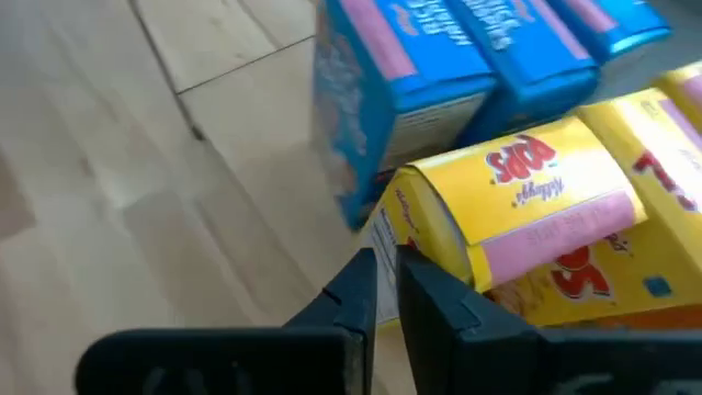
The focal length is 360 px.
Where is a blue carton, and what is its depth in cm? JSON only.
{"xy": [615, 25], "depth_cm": 14.6}
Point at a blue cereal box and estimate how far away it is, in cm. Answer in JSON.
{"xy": [406, 78], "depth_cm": 11.7}
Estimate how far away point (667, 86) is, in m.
0.14
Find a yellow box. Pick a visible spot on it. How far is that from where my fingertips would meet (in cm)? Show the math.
Where the fingertips would meet: pixel (392, 259), depth ≈ 10.9 cm
Yellow box: pixel (500, 203), depth ≈ 9.8 cm
Forward = object depth - fingertip depth = 9.8 - 10.9 = -1.1 cm
Right of the fingertips ≈ 2.9 cm
Down from the fingertips ≈ -1.7 cm
Total distance = √(forward² + right² + down²) = √((-1.1)² + 2.9² + (-1.7)²) = 3.5 cm
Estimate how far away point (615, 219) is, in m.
0.11
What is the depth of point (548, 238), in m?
0.10
